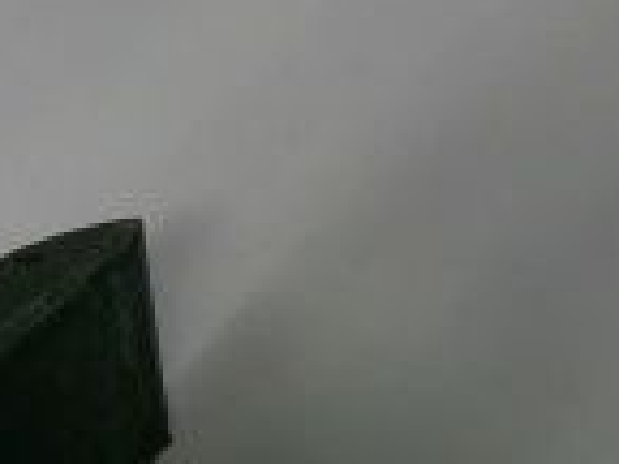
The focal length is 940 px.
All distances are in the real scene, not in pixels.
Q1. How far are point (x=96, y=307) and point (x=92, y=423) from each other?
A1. 0.3 inches

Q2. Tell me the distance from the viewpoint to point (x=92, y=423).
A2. 3.1 inches

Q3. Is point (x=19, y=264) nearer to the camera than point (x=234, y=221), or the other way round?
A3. point (x=19, y=264)

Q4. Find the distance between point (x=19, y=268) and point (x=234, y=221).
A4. 1.4 inches

